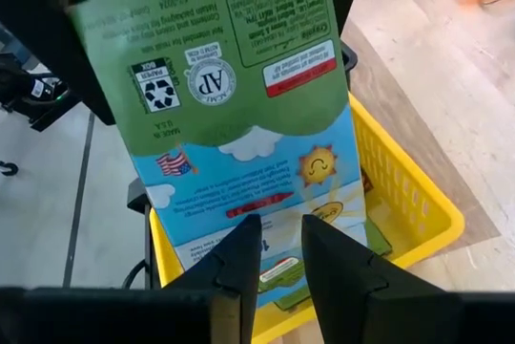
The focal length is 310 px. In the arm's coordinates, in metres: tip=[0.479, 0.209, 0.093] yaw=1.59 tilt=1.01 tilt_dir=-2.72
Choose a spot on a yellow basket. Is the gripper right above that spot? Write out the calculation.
Yellow basket: pixel (418, 219)
Going straight down, the gripper lands at: (281, 226)
Gap right in the picture ≈ 0.040 m
Gap up in the picture ≈ 0.018 m
Picture right, in the arm's axes = (cos(yaw), sin(yaw)) = (cos(1.59), sin(1.59)) = (-0.019, 1.000)
Picture up, in the arm's axes = (-sin(yaw), cos(yaw)) = (-1.000, -0.019)
Move = gap right × picture right + gap up × picture up = 0.040 × (-0.019, 1.000) + 0.018 × (-1.000, -0.019) = (-0.019, 0.040) m
Goal = tip + move = (0.479, 0.209) + (-0.019, 0.040) = (0.460, 0.249) m
Distance to move = √((-0.019)² + 0.040²) = 0.044 m
Lined up (within 0.02 m)? 0.044 ≥ 0.02, so no
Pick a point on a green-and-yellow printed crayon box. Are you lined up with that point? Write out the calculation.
Green-and-yellow printed crayon box: pixel (220, 75)
Going straight down, the gripper lands at: (281, 226)
Gap right in the picture ≈ 0.008 m (measured in the arm's xy plane; from this camera angle, the point appears left of the landing spot)
Gap up in the picture ≈ 0.026 m
Picture right, in the arm's axes = (cos(yaw), sin(yaw)) = (cos(1.59), sin(1.59)) = (-0.019, 1.000)
Picture up, in the arm's axes = (-sin(yaw), cos(yaw)) = (-1.000, -0.019)
Move = gap right × picture right + gap up × picture up = 0.008 × (-0.019, 1.000) + 0.026 × (-1.000, -0.019) = (-0.026, 0.008) m
Goal = tip + move = (0.479, 0.209) + (-0.026, 0.008) = (0.453, 0.217) m
Distance to move = √((-0.026)² + 0.008²) = 0.027 m
Lined up (within 0.02 m)? 0.027 ≥ 0.02, so no
